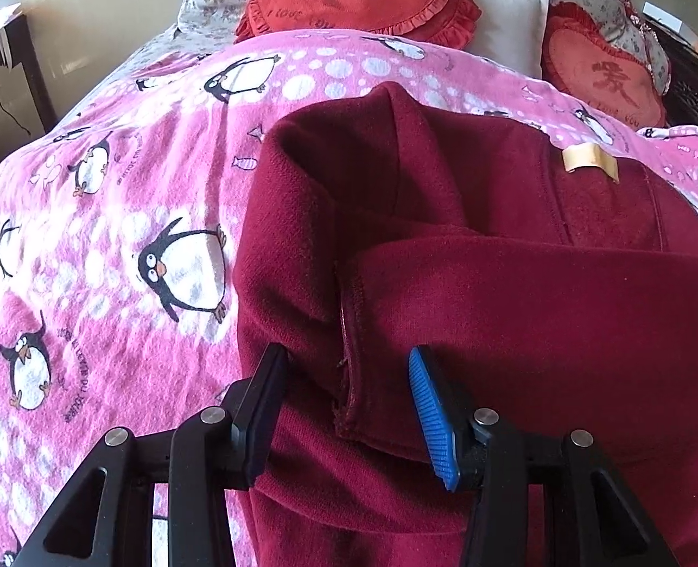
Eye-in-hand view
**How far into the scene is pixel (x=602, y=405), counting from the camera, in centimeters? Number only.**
10.7

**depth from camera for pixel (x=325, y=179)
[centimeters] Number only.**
11.0

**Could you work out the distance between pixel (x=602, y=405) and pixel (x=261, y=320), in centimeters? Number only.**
14.6

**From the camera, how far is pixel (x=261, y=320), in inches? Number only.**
4.4

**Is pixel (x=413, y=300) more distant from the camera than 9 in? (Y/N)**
N

